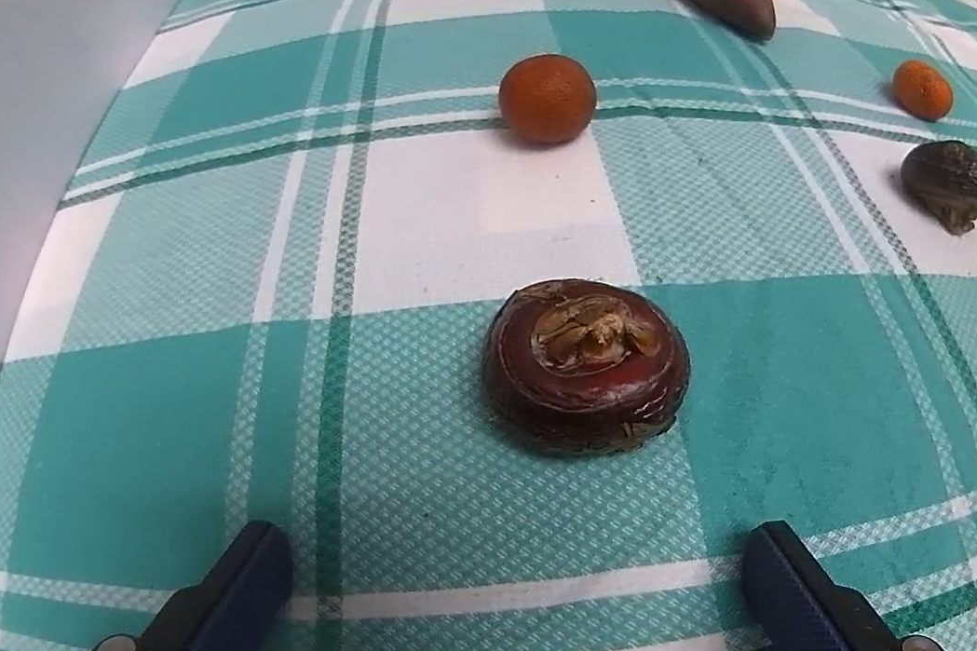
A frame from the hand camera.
(1) To pick up the chestnut at (582, 364), how wide is it across, in cm?
Solution: About 4.4cm across.
(2) Distance of the chestnut at (582, 364) from the lens, in cm?
Solution: The chestnut at (582, 364) sits about 11.5cm away.
